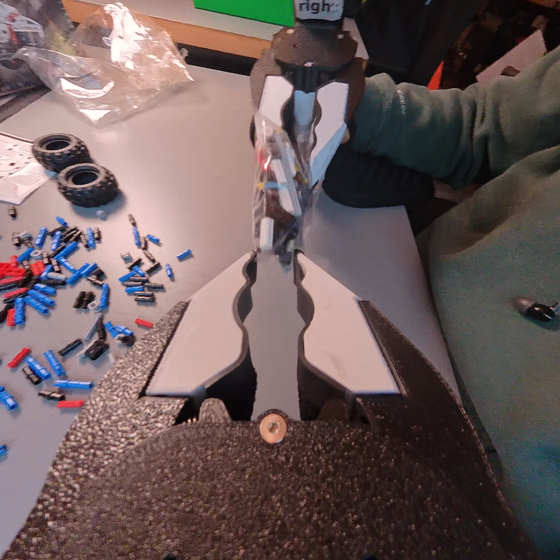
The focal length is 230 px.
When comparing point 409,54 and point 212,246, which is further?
point 409,54

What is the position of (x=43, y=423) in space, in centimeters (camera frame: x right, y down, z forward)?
(-16.2, 9.8, 16.1)

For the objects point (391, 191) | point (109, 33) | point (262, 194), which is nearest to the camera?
point (262, 194)

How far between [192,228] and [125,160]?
15.8cm

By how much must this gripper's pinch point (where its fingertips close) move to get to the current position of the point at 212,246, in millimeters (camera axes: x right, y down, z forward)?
(-75, -23, 107)

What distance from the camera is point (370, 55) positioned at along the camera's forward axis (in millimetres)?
755

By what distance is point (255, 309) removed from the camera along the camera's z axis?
226 millimetres

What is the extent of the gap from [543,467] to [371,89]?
0.381 m

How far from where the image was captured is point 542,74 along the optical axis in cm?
26.1

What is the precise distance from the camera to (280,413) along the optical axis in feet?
0.564

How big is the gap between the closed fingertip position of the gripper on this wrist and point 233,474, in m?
0.120

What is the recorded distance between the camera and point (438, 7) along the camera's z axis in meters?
0.706

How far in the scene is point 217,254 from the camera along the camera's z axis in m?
0.255

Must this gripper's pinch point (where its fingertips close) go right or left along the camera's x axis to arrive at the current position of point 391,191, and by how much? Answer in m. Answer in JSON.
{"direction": "right", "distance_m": 0.154}

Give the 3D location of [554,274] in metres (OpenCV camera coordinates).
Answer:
(0.203, -0.004, 0.174)

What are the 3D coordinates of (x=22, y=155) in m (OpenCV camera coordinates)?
(-0.322, -0.156, 0.294)

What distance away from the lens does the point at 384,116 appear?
0.951ft

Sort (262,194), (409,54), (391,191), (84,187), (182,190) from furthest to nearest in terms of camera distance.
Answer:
(409,54) > (391,191) > (182,190) > (84,187) > (262,194)

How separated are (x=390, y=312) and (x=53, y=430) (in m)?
0.289

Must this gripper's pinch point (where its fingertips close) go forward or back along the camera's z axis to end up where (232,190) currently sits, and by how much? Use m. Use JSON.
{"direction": "forward", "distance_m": 0.161}

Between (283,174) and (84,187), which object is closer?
(283,174)

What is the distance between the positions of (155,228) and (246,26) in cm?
54.7

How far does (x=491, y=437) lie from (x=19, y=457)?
32.7 cm

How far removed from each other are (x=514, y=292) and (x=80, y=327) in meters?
0.360

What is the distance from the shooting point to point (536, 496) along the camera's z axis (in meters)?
0.159

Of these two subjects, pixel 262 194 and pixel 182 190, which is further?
pixel 182 190

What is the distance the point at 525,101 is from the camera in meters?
0.270
